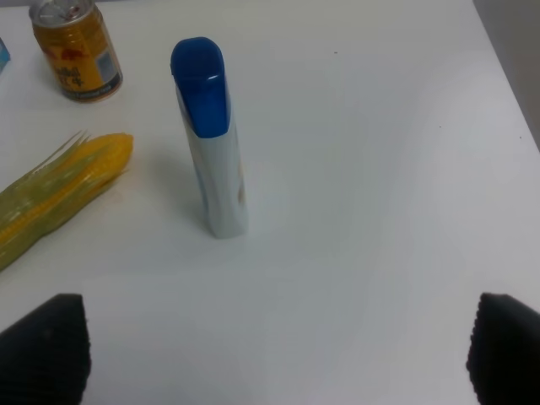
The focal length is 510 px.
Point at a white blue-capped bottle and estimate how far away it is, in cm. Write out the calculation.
Position in the image: (209, 139)
Edge pixels: (188, 142), (234, 133)
Span in the image = sqrt((234 - 188)^2 + (142 - 133)^2) = 47 px
Real span ≈ 3.1 cm
Distance = focal length * real span / span in the image = 510 * 3.1 / 47 = 33.6 cm
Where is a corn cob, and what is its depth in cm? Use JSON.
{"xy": [58, 197], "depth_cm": 42.1}
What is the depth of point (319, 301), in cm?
39.3
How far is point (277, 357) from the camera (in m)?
0.37
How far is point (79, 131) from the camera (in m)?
0.51
